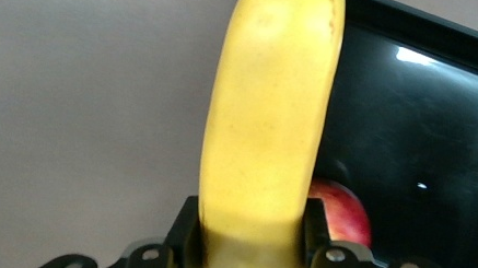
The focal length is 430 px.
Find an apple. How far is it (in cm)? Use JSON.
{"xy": [342, 212], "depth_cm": 29.1}
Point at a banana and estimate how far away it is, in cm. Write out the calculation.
Pixel: (271, 105)
Endpoints: (207, 121), (320, 138)
Apparent size = √((320 − 207)² + (138 − 121)²) = 114 px
Physical size ≈ 3.7 cm
Depth = focal length × physical size / apparent size = 430 × 3.7 / 114 = 14.0 cm
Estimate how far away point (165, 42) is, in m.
0.35
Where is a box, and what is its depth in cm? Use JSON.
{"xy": [474, 43], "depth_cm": 26.0}
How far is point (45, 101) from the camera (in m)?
0.36
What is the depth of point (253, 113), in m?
0.13
